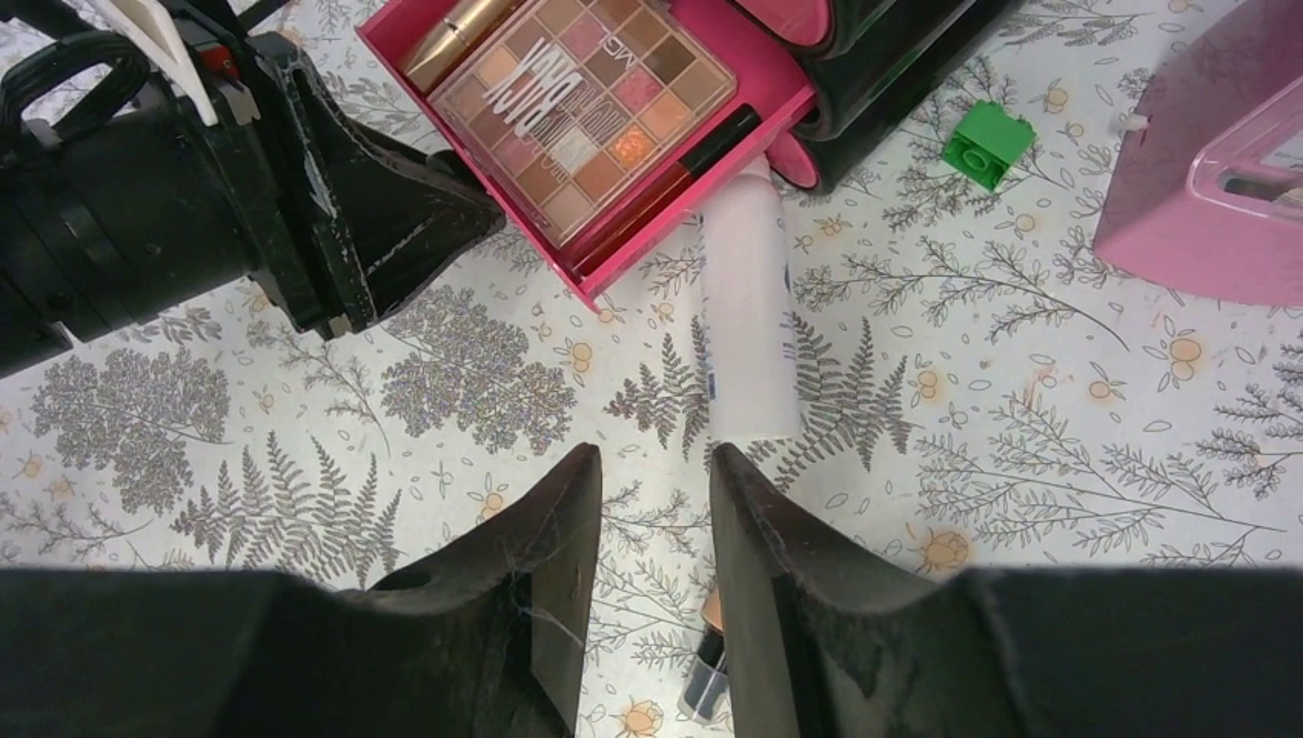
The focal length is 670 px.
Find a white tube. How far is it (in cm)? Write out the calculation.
Location: (744, 231)
Edge pixels: (702, 304), (791, 297)
Apparent size = sqrt((791 - 702)^2 + (304 - 297)^2) = 89 px
Actual size ≈ 4.3 cm
Depth = focal length * actual size / apparent size = 670 * 4.3 / 89 = 32.4 cm
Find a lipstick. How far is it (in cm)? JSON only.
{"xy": [427, 65], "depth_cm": 30.8}
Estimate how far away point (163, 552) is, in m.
0.406
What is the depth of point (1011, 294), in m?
0.331
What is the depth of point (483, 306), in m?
0.387
